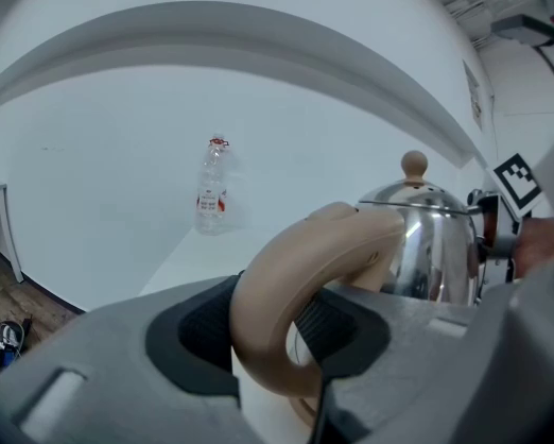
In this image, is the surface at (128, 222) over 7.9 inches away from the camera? Yep.
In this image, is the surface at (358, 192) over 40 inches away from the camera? Nope.
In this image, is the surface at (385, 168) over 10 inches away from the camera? Yep.
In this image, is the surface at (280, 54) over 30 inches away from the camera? Nope.
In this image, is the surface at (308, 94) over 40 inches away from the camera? Nope.
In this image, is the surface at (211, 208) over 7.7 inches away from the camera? Yep.
